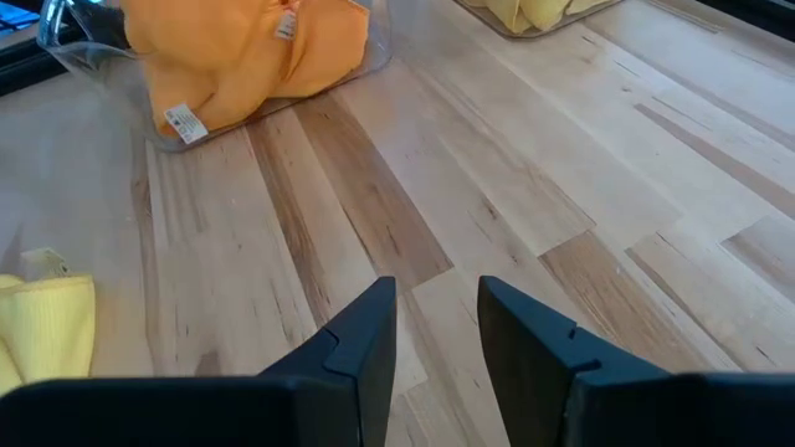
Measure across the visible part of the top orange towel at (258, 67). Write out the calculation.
Actual size ≈ 16.7 cm
Edges: (144, 67), (355, 67)
Size in pixels = 355 - 144 = 211 px
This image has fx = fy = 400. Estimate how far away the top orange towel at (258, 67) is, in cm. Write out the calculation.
Distance = focal length × actual size / size in pixels = 400 × 16.7 / 211 = 31.7 cm
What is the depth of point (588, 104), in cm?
30.6
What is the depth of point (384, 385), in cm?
8.0
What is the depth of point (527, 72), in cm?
33.9
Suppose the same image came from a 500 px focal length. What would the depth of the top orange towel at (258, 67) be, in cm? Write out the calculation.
Distance = focal length × actual size / size in pixels = 500 × 16.7 / 211 = 39.6 cm
